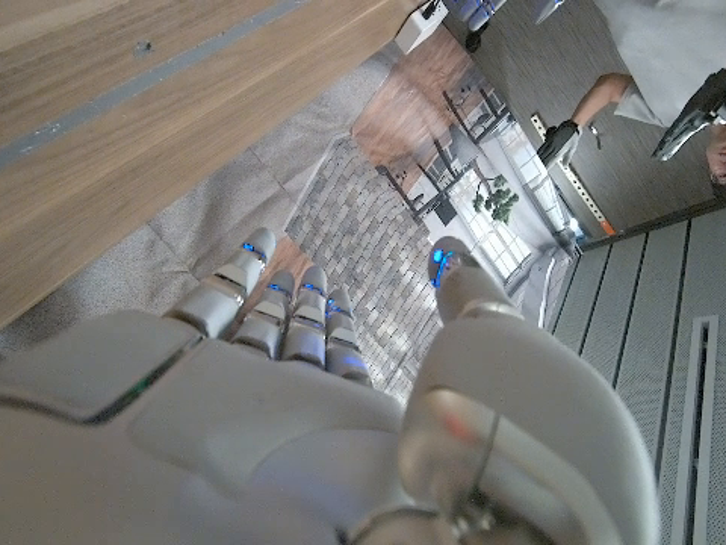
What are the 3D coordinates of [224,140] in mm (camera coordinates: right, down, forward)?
(-203, -179, 500)

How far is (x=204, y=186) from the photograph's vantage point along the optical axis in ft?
1.863

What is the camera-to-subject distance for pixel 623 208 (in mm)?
2108

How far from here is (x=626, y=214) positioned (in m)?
2.120

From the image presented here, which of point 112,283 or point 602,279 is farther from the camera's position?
point 602,279

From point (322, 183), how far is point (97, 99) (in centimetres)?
45.0

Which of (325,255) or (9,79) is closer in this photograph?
(9,79)

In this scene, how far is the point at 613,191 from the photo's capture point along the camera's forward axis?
2089mm

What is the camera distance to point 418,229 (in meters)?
0.809

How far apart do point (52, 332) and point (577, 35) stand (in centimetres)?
219.5

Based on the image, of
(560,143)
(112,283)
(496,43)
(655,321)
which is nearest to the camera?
(112,283)

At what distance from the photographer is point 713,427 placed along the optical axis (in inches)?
44.17

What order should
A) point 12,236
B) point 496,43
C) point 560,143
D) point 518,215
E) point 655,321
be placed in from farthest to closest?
point 496,43
point 655,321
point 560,143
point 518,215
point 12,236

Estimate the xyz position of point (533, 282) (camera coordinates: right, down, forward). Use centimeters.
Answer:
(51.5, 2.8, 100.6)

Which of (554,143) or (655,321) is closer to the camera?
(554,143)

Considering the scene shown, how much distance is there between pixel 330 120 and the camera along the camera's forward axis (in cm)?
73.8

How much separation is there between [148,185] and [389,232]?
46.9 centimetres

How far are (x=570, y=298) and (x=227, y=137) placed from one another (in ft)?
7.222

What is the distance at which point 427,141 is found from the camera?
0.888 meters

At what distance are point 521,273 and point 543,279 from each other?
10.5cm

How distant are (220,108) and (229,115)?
33mm

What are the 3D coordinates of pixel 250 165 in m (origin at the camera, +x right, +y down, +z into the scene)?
(-0.204, -0.179, 0.617)

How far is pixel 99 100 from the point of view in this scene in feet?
0.873
